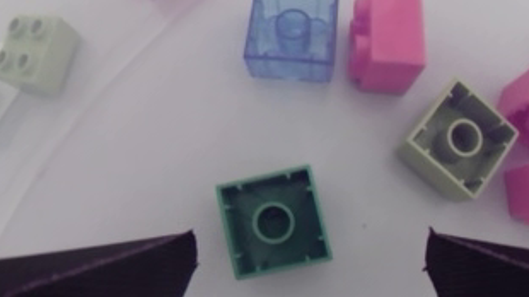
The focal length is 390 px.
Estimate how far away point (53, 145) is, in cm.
14.5
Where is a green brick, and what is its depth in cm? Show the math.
Location: (270, 212)
Opposite edges: (226, 233), (319, 212)
Apparent size = sqrt((319 - 226)^2 + (233 - 212)^2) = 95 px
Actual size ≈ 3.1 cm
Depth = focal length * actual size / apparent size = 390 * 3.1 / 95 = 12.7 cm
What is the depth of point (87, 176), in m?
0.143
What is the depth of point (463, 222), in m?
0.141
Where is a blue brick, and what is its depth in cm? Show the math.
Location: (289, 52)
Opposite edges: (247, 30), (334, 36)
Apparent size = sqrt((334 - 247)^2 + (36 - 30)^2) = 87 px
Actual size ≈ 3.1 cm
Depth = focal length * actual size / apparent size = 390 * 3.1 / 87 = 13.9 cm
